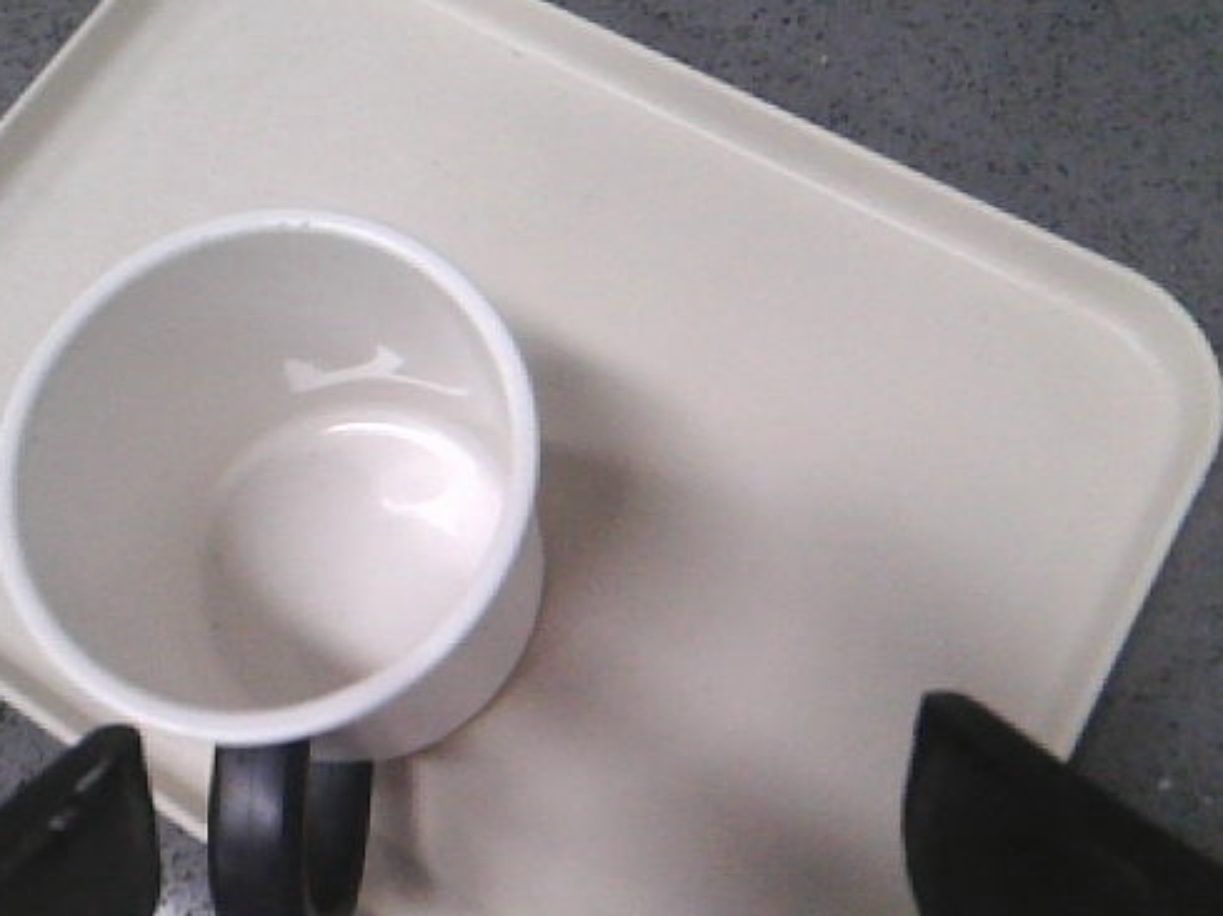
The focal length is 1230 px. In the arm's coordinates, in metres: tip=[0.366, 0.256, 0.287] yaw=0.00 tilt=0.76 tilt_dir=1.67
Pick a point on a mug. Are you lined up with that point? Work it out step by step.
Mug: at (268, 446)
Going straight down, the gripper lands at: (626, 904)
Gap right in the image ≈ -0.081 m
Gap up in the image ≈ 0.106 m
Image right, in the arm's axes = (cos(yaw), sin(yaw)) = (cos(0.00), sin(0.00)) = (1.000, 0.000)
Image up, in the arm's axes = (-sin(yaw), cos(yaw)) = (0.000, 1.000)
Move = gap right * image right + gap up * image up = -0.081 * (1.000, 0.000) + 0.106 * (0.000, 1.000) = (-0.081, 0.106) m
New position = tip + move = (0.366, 0.256) + (-0.081, 0.106) = (0.285, 0.362) m
Length of the move = sqrt((-0.081)^2 + 0.106^2) = 0.133 m
Lined up (within 0.02 m)? 0.133 >= 0.02, so no
